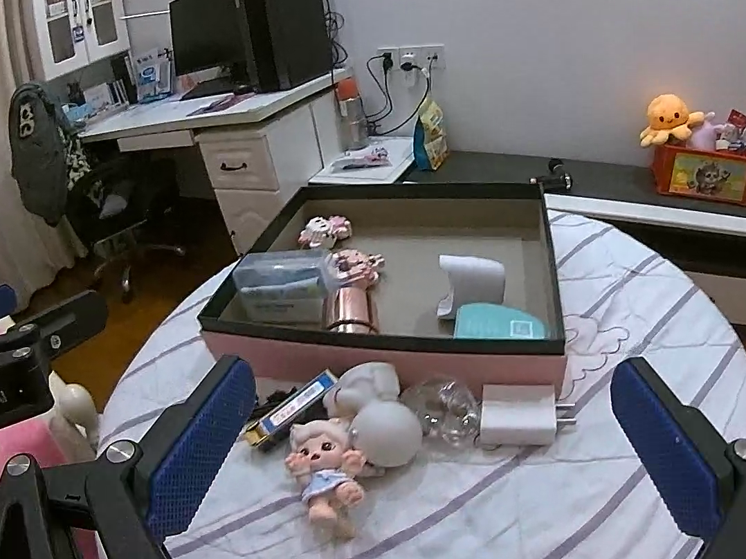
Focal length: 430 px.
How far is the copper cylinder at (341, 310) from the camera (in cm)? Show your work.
True span: about 4.0 cm
Endpoints: (324, 310), (375, 310)
Span in pixels = 375 - 324 = 51 px
Depth = focal length * true span / span in pixels = 430 * 4.0 / 51 = 33.7 cm
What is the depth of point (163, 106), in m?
1.542
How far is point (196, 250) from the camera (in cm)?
186.3
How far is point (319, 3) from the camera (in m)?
1.281
